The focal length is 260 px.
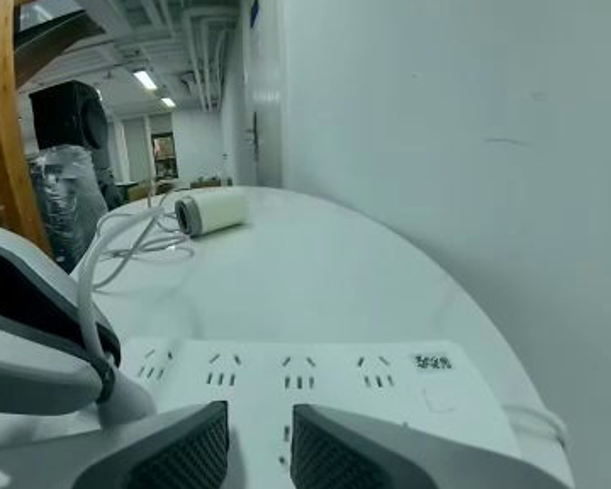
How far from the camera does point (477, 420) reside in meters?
0.10

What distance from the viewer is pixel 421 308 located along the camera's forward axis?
9.58 inches

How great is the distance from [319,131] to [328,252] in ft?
1.54

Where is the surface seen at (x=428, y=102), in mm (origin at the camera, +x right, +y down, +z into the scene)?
(177, -202, 342)

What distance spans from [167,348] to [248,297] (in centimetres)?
11.5

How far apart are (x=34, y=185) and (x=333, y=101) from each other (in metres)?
1.59

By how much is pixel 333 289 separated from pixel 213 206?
24.8cm

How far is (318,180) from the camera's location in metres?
0.75

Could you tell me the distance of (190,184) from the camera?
4.11 m

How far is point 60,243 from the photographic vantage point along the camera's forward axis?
1113 millimetres

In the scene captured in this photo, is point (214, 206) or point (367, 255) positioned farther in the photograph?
point (214, 206)

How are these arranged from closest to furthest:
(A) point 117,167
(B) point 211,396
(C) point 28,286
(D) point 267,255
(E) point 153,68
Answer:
(C) point 28,286 < (B) point 211,396 < (D) point 267,255 < (E) point 153,68 < (A) point 117,167

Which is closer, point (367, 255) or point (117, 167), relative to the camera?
point (367, 255)

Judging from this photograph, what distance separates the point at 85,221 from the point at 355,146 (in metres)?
1.62

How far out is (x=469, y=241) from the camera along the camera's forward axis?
0.31 meters

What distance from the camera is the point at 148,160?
3.83m

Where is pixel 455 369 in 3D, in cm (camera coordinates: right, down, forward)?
(9.2, 7.0, 13.5)

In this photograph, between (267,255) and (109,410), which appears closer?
(109,410)

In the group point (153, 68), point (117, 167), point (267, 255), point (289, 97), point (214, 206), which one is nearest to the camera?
point (267, 255)

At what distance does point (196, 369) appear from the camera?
0.12 m

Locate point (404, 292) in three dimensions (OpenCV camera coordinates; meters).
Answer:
(0.106, 0.049, 0.267)

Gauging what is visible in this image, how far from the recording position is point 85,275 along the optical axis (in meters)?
0.08

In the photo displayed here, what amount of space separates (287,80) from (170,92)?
3.86 metres
